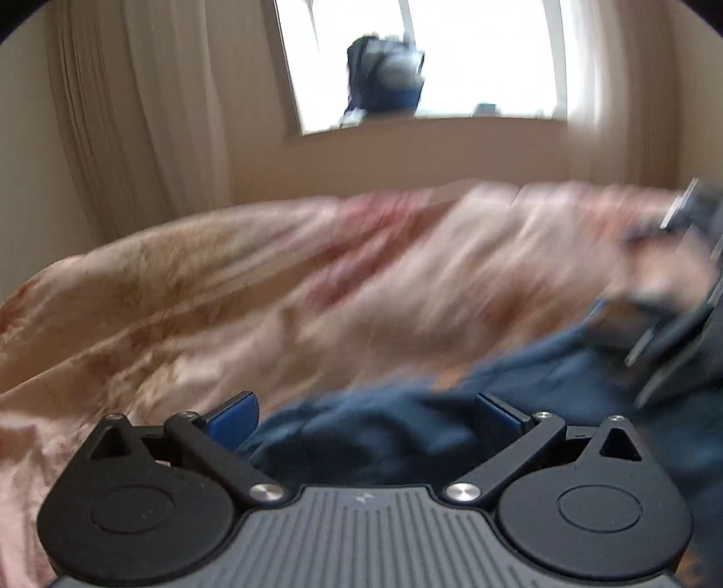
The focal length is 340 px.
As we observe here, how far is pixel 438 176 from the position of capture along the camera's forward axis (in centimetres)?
145.6

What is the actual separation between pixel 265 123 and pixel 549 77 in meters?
1.665

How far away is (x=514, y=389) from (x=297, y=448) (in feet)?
0.370

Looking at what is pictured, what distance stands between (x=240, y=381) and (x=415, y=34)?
2.157 metres

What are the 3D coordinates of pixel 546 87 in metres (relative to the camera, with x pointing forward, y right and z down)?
(1.485, 1.099, -1.351)

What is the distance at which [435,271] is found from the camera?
0.244 metres

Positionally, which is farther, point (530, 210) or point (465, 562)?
point (530, 210)

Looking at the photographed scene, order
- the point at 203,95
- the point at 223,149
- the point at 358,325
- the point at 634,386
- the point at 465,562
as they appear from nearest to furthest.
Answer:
the point at 465,562, the point at 634,386, the point at 358,325, the point at 203,95, the point at 223,149

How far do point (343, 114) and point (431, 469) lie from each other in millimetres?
1785

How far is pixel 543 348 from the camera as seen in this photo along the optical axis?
0.569 feet

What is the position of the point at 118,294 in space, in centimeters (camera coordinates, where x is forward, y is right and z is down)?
(26.5, -24.4, -1.5)

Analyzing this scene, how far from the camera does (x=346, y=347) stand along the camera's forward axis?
0.675 feet

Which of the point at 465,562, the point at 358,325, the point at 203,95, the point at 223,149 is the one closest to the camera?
the point at 465,562

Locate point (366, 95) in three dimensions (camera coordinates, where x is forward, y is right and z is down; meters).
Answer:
(1.357, 0.002, -1.018)

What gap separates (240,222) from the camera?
325 mm

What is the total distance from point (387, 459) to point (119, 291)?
29.6cm

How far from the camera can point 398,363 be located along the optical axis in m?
0.198

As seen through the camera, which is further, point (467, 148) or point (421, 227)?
point (467, 148)

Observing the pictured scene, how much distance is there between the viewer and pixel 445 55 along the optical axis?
152.0 cm

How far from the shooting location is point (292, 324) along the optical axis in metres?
0.222

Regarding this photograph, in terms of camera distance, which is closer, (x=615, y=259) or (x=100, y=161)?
(x=615, y=259)

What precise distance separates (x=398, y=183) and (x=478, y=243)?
1.349 m

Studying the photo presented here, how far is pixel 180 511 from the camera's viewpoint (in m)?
0.048
